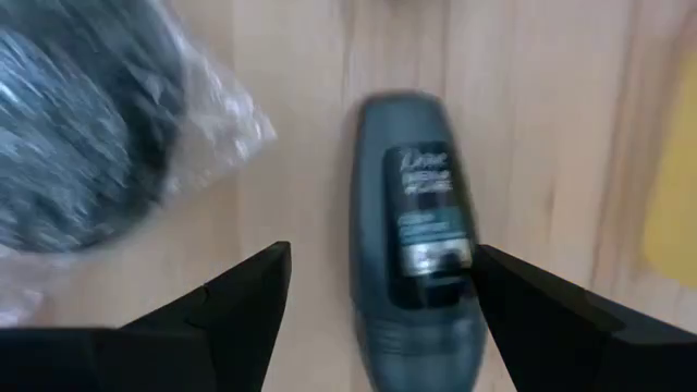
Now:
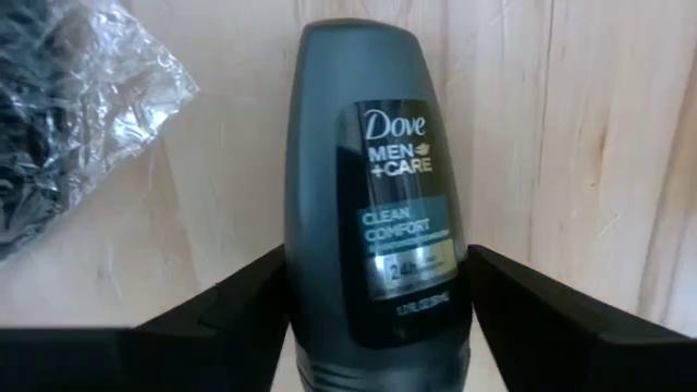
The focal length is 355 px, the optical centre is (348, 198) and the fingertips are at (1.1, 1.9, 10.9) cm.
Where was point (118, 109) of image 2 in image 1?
[219, 143]
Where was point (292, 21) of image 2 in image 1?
[340, 101]
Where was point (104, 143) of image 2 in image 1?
[204, 166]
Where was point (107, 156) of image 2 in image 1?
[204, 175]
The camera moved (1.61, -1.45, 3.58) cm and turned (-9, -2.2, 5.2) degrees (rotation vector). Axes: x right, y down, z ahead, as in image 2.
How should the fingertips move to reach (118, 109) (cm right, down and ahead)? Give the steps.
Match in image 1: (219, 143)
Lens distortion: small
Without the rotation = (219, 143) rotated by (9, 2.2, -5.2) degrees = (223, 97)
Disparity in x = 223 - 118 = 105 px
Pixels from centre = 223 - 348 = -125 px
Depth = (focal length × move right - pixels from centre × move ahead) / disparity = (355 × 1.61 - (-125) × 3.58) / 105 = (571.55 - (-447.5)) / 105 = 1019.05 / 105 = 9.7 cm
Right of the camera = (x - centre x) × depth / focal length = (118 - 348) × 9.7 / 355 = -6.3 cm
Down from the camera = (y - centre y) × depth / focal length = (109 - 198) × 9.7 / 355 = -2.4 cm
Offset = (right, down, depth) - fingertips = (-6.3, -2.4, 9.7) - (1.1, 1.9, 10.9) = (-7.4, -4.3, -1.2) cm
Between the fingers? no
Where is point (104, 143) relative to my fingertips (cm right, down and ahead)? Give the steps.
Match in image 1: (204, 166)
Lens distortion: small
Without the rotation = (204, 166) rotated by (9, 2.2, -5.2) degrees = (212, 122)
Disparity in x = 212 - 104 = 108 px
Pixels from centre = 212 - 348 = -136 px
Depth = (focal length × move right - pixels from centre × move ahead) / disparity = (355 × 1.61 - (-136) × 3.58) / 108 = (571.55 - (-486.88)) / 108 = 1058.43 / 108 = 9.8 cm
Right of the camera = (x - centre x) × depth / focal length = (104 - 348) × 9.8 / 355 = -6.7 cm
Down from the camera = (y - centre y) × depth / focal length = (143 - 198) × 9.8 / 355 = -1.5 cm
Offset = (right, down, depth) - fingertips = (-6.7, -1.5, 9.8) - (1.1, 1.9, 10.9) = (-7.8, -3.4, -1.1) cm
Between the fingers? no
